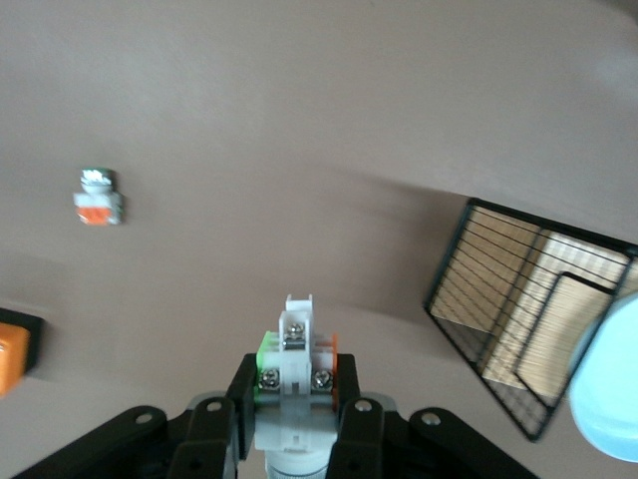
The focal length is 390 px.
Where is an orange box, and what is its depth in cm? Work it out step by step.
Location: (14, 336)
Endpoints: (14, 325), (14, 385)
Size in the image = 385 − 325 = 60 px
Actual size ≈ 7.5 cm
Distance from the camera = focal length × actual size ÷ size in the image = 390 × 7.5 ÷ 60 = 48.8 cm
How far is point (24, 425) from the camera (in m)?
0.531
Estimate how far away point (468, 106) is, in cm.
45.6
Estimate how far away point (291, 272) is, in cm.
49.7
